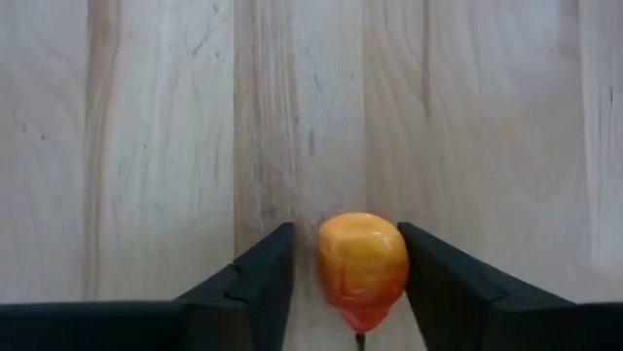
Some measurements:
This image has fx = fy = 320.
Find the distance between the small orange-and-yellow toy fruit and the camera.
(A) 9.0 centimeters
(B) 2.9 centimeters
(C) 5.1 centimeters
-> A
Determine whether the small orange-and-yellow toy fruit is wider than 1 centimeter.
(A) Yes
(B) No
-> A
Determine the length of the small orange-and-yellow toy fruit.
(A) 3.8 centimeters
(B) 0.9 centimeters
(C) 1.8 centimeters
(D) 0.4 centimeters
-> A
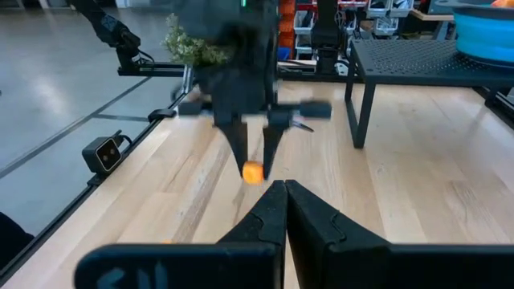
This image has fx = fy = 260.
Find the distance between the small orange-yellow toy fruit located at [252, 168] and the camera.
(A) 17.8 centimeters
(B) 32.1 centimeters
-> B
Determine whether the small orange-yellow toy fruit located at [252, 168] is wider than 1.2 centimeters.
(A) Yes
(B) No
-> A
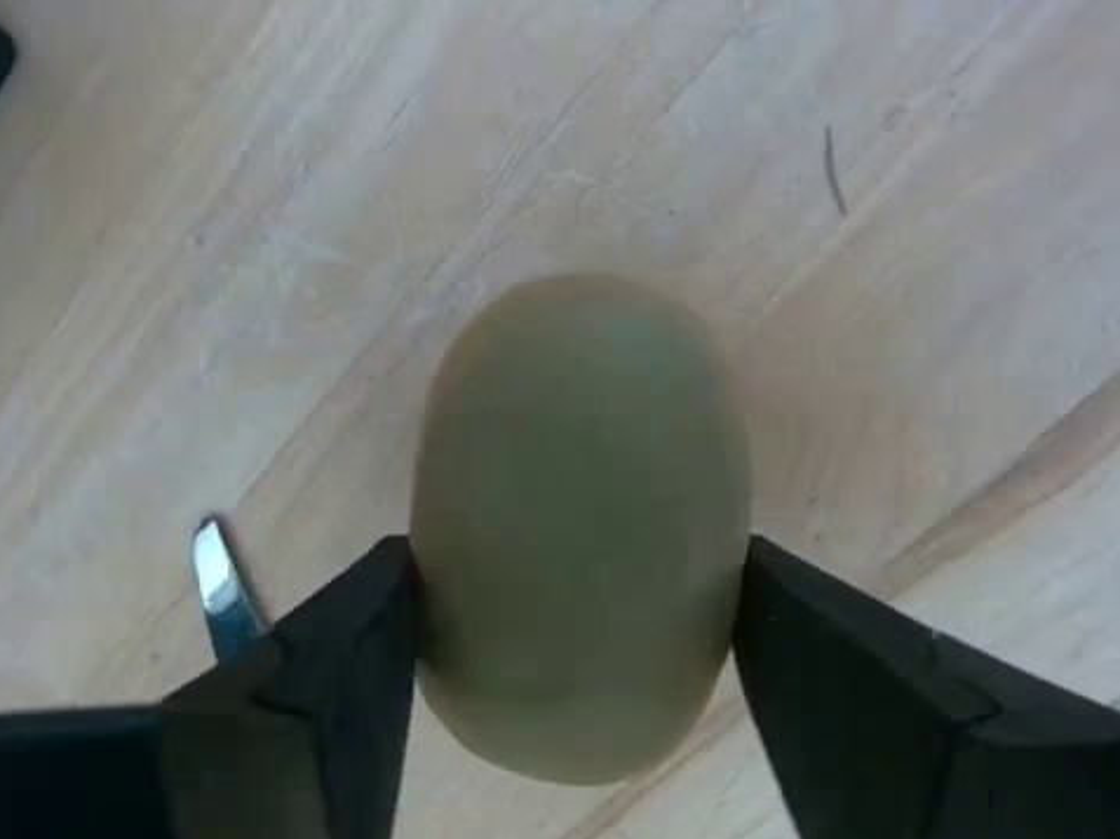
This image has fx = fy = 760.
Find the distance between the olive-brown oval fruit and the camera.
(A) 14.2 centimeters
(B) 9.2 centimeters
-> B
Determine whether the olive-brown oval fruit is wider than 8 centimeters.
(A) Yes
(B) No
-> B
